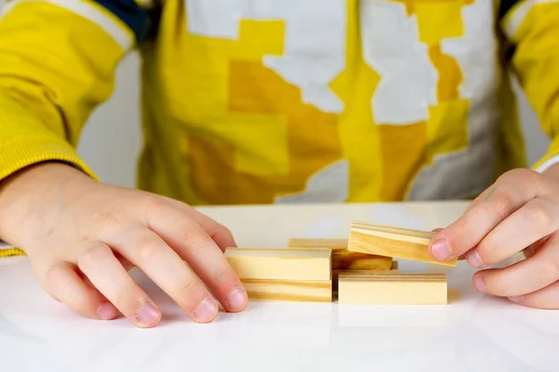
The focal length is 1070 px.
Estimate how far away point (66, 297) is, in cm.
55.3
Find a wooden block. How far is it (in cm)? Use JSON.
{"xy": [392, 243], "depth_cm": 55.1}
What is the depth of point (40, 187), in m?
0.629
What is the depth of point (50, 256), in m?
0.585
